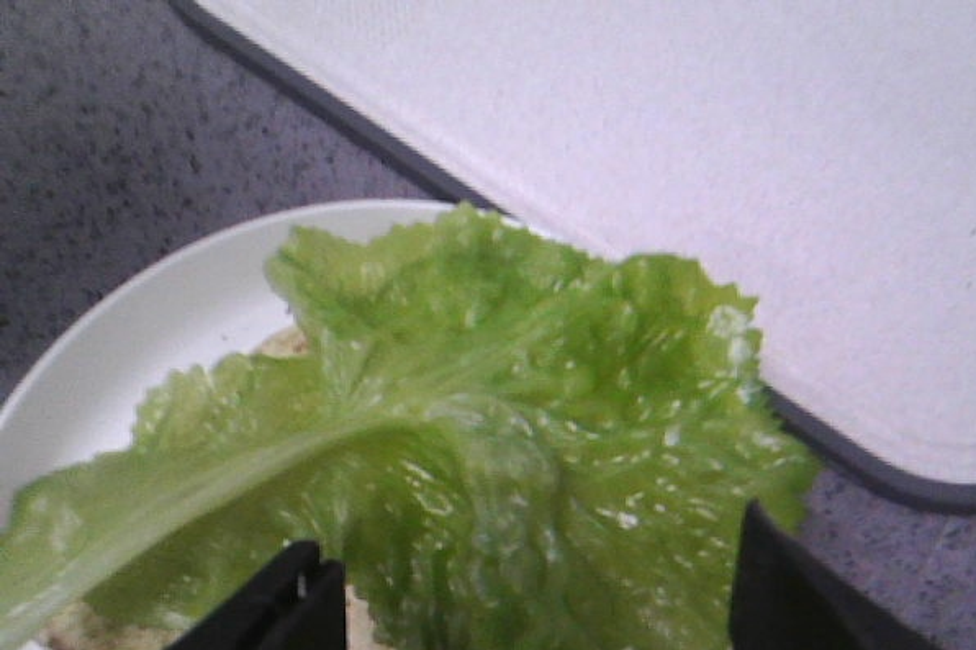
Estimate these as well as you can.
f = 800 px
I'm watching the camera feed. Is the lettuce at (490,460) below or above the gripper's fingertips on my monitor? Above.
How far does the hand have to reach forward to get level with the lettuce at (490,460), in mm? 46 millimeters.
